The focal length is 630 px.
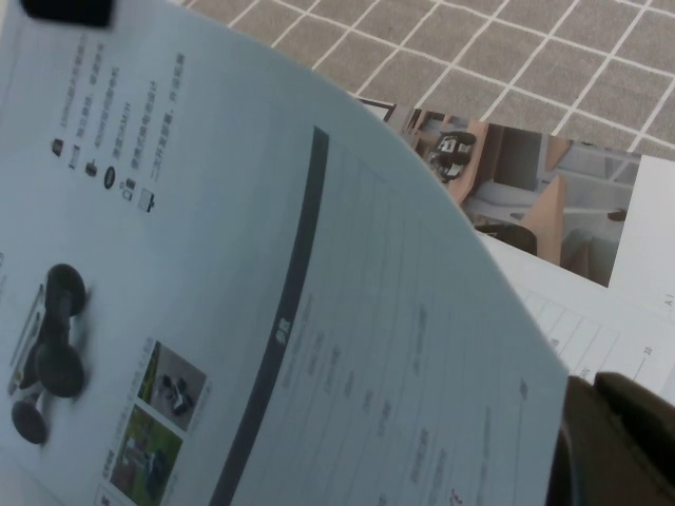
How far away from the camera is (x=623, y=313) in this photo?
0.928 feet

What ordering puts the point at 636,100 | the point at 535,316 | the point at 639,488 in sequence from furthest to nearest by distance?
the point at 636,100 → the point at 535,316 → the point at 639,488

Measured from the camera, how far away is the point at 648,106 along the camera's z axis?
35.7 centimetres

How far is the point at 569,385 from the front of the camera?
10.3 centimetres

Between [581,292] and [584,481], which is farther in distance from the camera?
[581,292]

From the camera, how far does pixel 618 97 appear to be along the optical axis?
1.194 ft

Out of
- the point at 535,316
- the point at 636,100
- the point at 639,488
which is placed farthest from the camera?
the point at 636,100

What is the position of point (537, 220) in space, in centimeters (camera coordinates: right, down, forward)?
(10.2, -2.0, 32.0)

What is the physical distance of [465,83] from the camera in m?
0.39

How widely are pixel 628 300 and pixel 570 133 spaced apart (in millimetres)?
112

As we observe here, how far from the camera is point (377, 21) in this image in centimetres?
43.2

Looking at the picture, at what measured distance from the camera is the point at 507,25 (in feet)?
1.34

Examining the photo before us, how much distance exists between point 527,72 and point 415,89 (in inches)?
2.65

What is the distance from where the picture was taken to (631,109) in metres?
0.36

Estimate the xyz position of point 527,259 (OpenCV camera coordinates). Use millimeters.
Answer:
(93, -1, 306)

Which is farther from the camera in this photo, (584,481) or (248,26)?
(248,26)

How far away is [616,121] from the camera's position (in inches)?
13.97

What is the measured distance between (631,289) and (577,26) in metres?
0.19

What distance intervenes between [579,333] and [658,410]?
19.1 cm

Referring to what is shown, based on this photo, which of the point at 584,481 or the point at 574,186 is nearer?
the point at 584,481

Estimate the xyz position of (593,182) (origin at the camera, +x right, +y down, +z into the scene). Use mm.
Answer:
(133, -40, 329)

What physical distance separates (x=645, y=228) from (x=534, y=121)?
9.1 centimetres

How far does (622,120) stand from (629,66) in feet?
0.14
